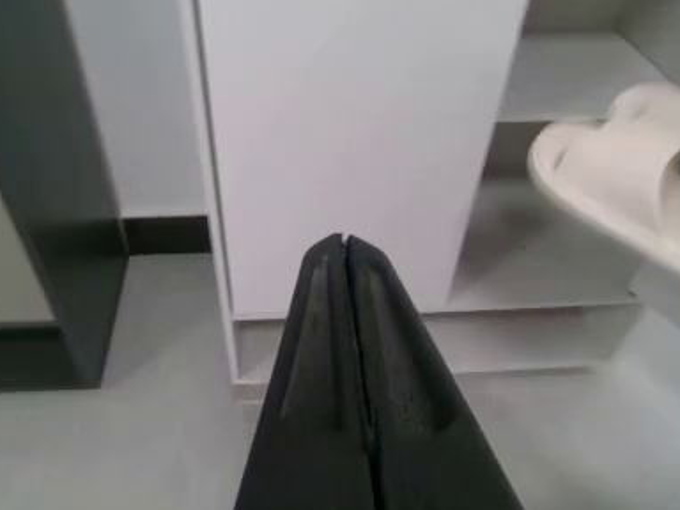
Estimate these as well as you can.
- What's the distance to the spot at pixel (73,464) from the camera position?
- That's 66.2 centimetres.
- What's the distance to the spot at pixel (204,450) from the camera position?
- That's 69.1 centimetres.
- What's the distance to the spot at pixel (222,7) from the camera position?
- That's 45.2 centimetres.
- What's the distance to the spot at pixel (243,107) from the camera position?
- That's 50.8 centimetres.
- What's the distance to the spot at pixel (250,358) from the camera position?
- That's 75.6 centimetres.
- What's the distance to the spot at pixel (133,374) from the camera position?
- That's 76.4 centimetres.
